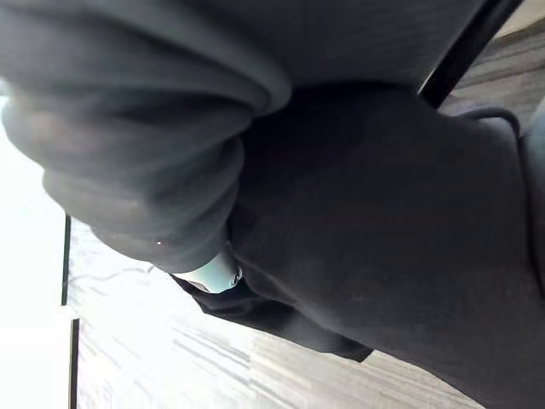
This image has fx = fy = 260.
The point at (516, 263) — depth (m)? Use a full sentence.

From the viewpoint of this photo, the point at (516, 263) is 0.073 m away.

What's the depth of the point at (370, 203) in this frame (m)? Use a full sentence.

The range from the camera to the point at (370, 203) is 0.080 m.

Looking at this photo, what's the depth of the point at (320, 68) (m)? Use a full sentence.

The point at (320, 68) has a depth from the camera of 0.064 m.

